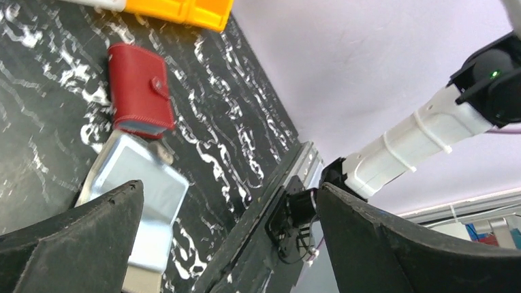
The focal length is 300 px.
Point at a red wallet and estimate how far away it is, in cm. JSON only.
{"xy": [137, 69], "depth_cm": 34.9}
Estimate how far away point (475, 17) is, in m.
0.552
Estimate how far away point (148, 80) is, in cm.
35.5
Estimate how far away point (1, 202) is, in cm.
22.7
